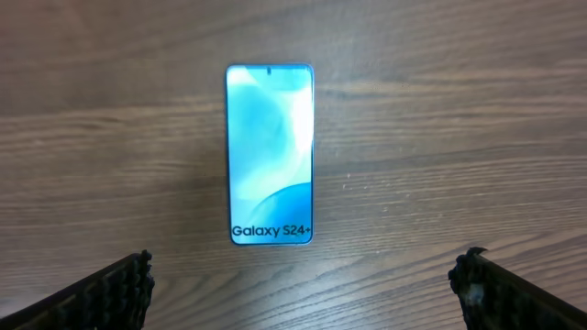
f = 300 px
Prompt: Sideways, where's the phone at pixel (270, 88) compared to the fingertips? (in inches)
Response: left 0.8 in

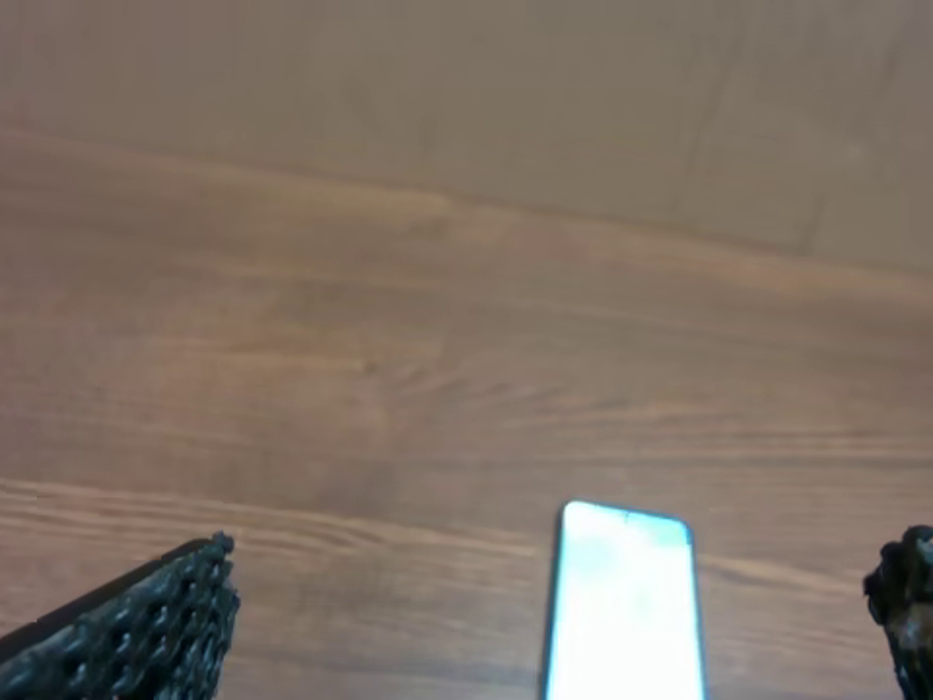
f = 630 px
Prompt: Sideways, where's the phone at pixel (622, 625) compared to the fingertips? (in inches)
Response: right 1.8 in

